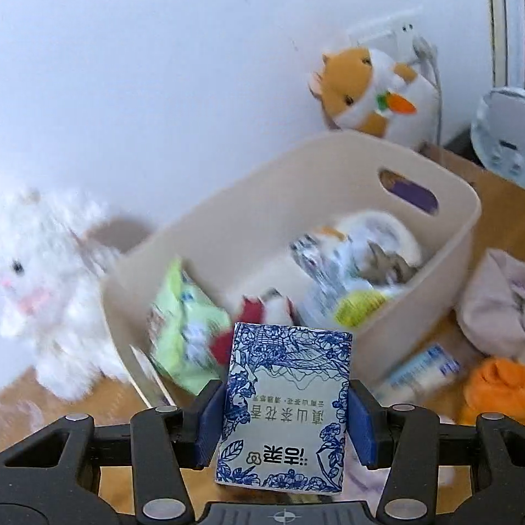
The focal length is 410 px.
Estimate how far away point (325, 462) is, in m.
0.122
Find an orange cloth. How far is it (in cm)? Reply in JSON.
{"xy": [503, 391], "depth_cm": 26.3}
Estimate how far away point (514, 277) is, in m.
0.318
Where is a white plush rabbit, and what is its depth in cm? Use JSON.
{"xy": [39, 284], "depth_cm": 32.9}
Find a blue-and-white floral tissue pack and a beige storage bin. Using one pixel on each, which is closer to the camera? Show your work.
Blue-and-white floral tissue pack: at (285, 408), depth ≈ 12.9 cm
Beige storage bin: at (446, 191), depth ≈ 34.0 cm
Depths: 12.9 < 34.0
Closer to the camera: blue-and-white floral tissue pack
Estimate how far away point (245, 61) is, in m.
0.434
